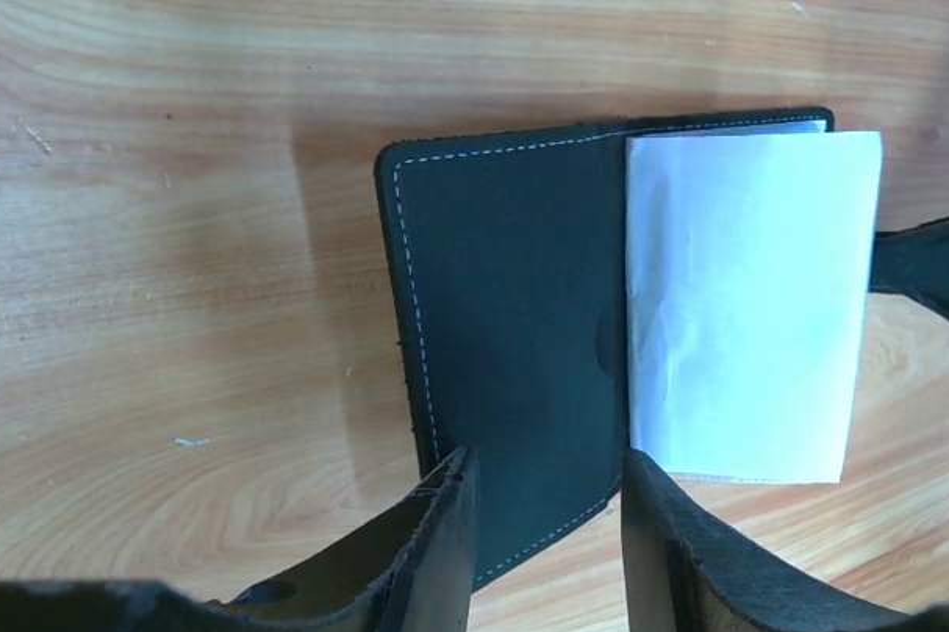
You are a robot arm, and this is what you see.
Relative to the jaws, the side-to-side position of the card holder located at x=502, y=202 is 1.0 cm to the left.
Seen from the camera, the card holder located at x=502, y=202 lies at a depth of 15.2 cm.
